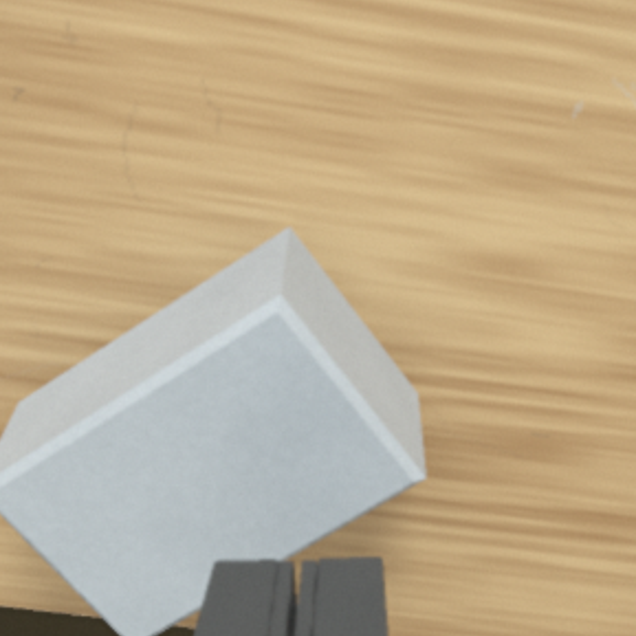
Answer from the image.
Is the block at 207,441 more remote from the camera than point 562,441? Write 1 for yes and 0 for no.
Answer:
0
Is point 80,89 more remote from the camera than point 628,599? Write 1 for yes and 0 for no.
Answer:
0
Would point 51,340 be more than 0.062 metres from the camera in this shot? Write 1 for yes and 0 for no.
Answer:
1
Is point 606,480 more distant from the camera than 0.19 metres? Write 1 for yes and 0 for no.
Answer:
0
Please report the distance between the lens and point 564,223. Answer in m.
Answer:
around 0.122 metres
